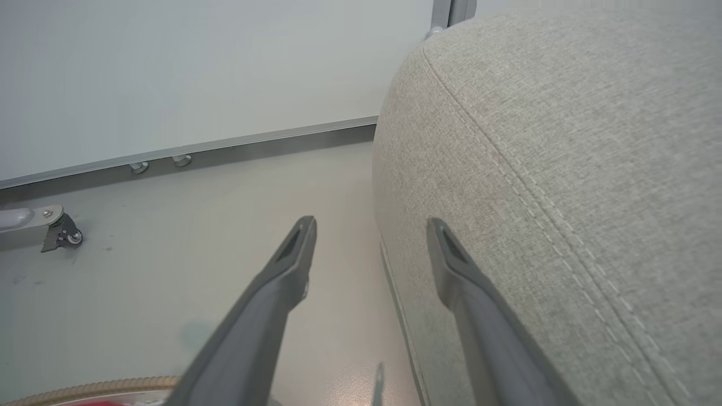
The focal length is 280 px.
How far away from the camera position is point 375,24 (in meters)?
0.453

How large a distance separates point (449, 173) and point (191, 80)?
1.638 feet

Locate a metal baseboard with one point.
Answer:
(254, 149)

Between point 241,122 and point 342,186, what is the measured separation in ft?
0.780

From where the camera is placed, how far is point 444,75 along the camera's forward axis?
194 mm

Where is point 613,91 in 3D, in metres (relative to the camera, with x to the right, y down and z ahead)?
(0.123, -0.055, 0.129)

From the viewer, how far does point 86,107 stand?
46.6cm

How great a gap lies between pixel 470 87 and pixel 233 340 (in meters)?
0.181

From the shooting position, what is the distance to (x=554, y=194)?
11.8 cm

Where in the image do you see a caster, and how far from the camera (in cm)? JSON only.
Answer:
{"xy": [62, 234], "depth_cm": 48.1}

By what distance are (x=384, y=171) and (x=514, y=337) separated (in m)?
0.200

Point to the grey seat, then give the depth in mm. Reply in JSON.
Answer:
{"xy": [563, 141], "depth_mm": 126}

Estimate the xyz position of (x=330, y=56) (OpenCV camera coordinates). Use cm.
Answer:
(-5.2, -25.7, 48.1)

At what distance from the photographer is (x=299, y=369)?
0.371 metres

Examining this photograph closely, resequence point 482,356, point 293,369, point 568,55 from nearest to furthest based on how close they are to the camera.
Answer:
point 482,356 < point 568,55 < point 293,369

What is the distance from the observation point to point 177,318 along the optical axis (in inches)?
16.68

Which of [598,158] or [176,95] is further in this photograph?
[176,95]

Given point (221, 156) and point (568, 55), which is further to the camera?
point (221, 156)

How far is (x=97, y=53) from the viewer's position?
407 mm

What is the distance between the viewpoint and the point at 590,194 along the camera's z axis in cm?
11.0
